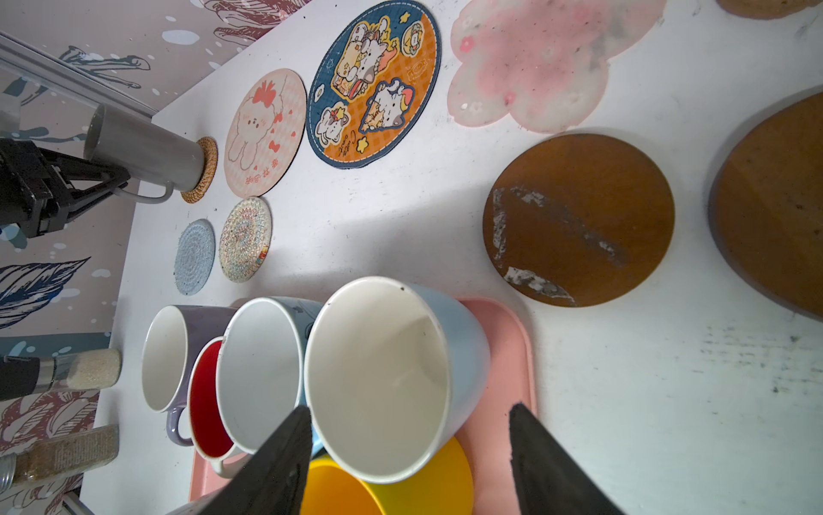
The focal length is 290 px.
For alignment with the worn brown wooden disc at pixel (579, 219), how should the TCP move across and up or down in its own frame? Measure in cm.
10.9 centimetres to the right, 2.3 centimetres up.
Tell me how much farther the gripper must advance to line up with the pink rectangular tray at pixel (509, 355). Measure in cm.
8.8 centimetres.
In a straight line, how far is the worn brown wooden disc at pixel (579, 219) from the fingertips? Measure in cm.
16.1 centimetres.
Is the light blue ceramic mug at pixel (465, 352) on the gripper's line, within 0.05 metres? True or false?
True.
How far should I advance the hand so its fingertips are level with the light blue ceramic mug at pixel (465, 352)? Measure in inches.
1.4 inches.
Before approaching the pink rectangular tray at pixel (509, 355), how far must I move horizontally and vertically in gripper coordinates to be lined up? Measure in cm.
6.8 centimetres to the right, 6.0 centimetres down.
